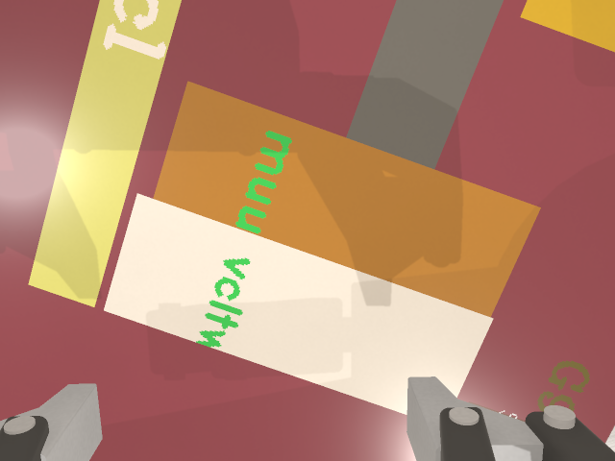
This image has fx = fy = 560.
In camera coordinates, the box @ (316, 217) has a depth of 5.0 inches.
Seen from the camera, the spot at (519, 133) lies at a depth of 4.8 inches.
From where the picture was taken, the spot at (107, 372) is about 5.3 inches away.
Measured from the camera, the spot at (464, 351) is 5.2 inches away.
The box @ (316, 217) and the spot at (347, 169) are 0.5 inches apart.
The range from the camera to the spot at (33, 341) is 5.3 inches.
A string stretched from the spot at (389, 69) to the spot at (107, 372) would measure 3.8 inches.
